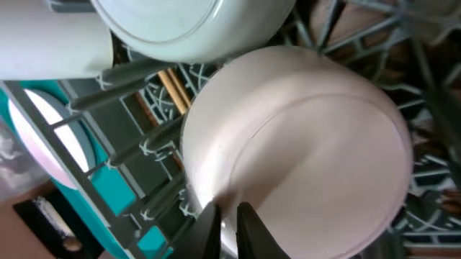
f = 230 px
**Question:** how far left right up down to get on the pinkish bowl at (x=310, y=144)
A) 3.1 cm right, then 2.9 cm down
B) 3.1 cm right, then 2.9 cm up
C) 3.1 cm left, then 2.9 cm down
D) 3.1 cm left, then 2.9 cm up
**Answer:** B

**Question:** What is the projected distance from the fingertips to the pinkish bowl along the approach direction?
**Answer:** 0.7 cm.

